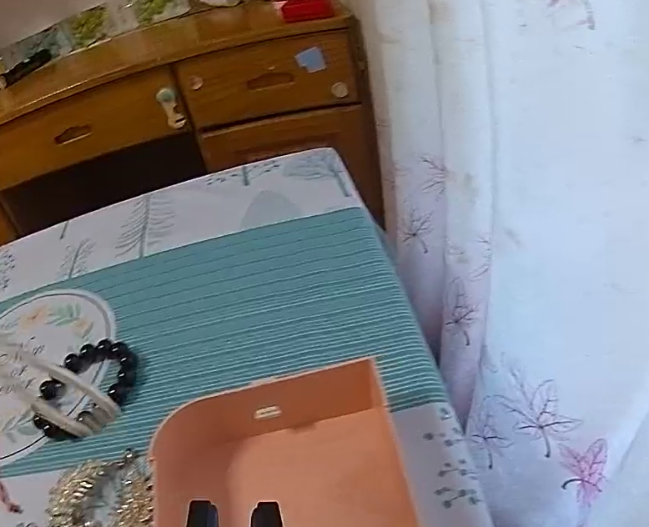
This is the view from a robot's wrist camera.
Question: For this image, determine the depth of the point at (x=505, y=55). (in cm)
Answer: 31.2 cm

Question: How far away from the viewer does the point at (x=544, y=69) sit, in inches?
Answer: 11.3 in

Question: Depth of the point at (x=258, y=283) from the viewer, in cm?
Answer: 42.6 cm

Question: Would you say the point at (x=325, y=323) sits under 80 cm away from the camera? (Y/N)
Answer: Y

